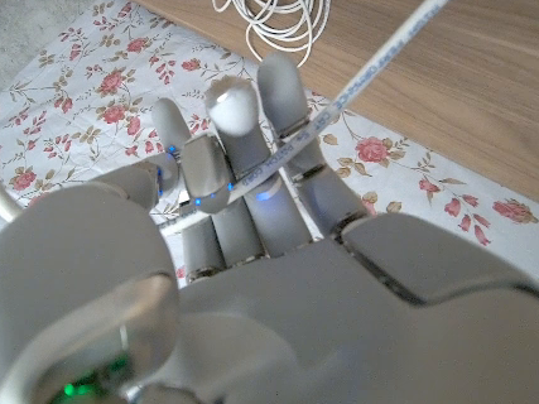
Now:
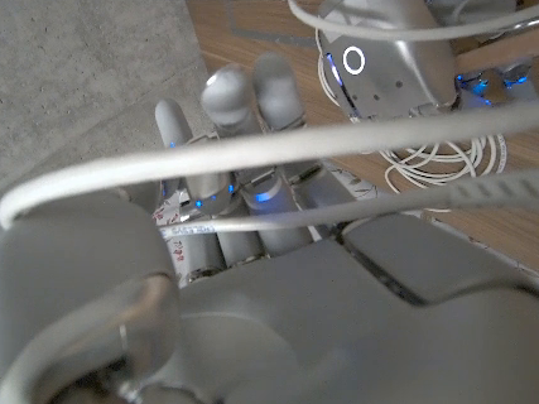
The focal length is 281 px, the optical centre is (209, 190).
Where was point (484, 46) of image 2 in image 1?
out of view
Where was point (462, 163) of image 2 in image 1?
[300, 11]
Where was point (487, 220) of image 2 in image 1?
[322, 70]
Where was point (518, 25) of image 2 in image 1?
out of view
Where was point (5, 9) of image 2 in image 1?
out of view
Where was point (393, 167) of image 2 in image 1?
[250, 26]
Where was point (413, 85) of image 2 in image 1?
out of view
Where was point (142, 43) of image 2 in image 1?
out of view
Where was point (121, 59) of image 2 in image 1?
out of view
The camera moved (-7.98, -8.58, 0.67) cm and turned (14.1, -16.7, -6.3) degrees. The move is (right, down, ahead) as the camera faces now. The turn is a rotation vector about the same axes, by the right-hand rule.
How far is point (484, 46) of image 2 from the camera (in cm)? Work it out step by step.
Match in image 1: out of view, so can't triangulate
Depth ≈ 18.8 cm
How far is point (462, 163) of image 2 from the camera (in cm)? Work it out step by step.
Match in image 1: (300, 11)
Lens distortion: small, but non-square pixels can throw off triangulation
Depth ≈ 40.5 cm
